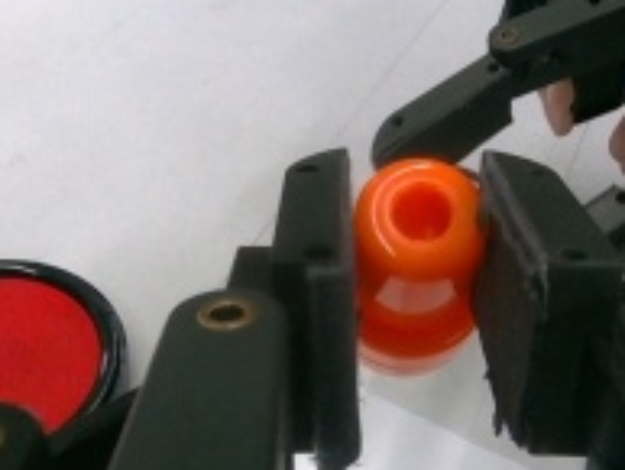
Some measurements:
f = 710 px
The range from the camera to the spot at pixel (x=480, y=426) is 21.1 cm.
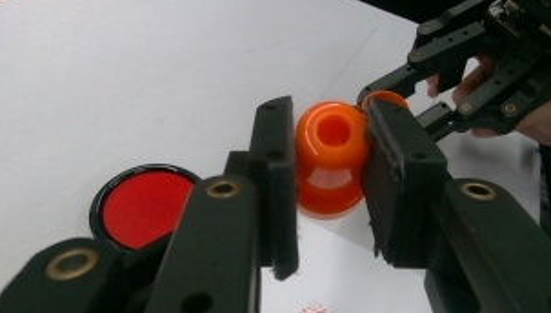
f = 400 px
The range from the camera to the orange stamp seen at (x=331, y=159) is 9.8 cm.
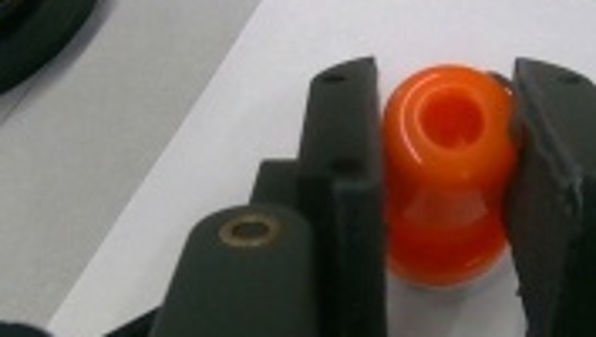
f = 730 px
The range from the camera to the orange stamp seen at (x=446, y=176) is 9.4 cm.
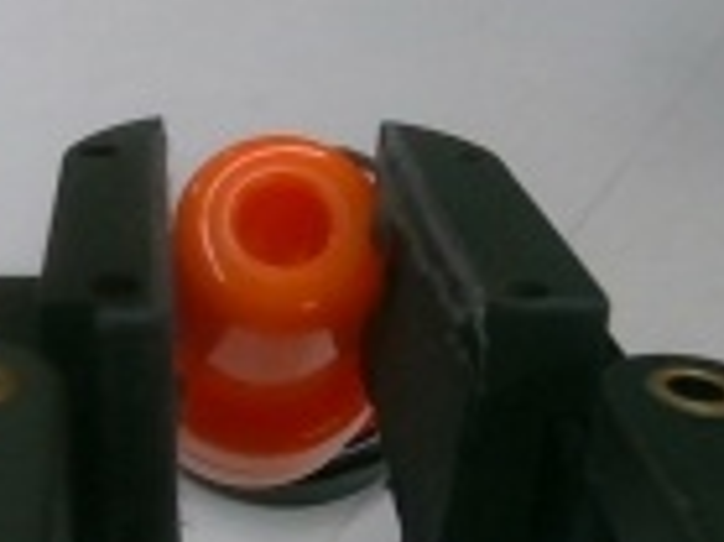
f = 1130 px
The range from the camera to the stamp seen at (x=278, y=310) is 10.1 cm.
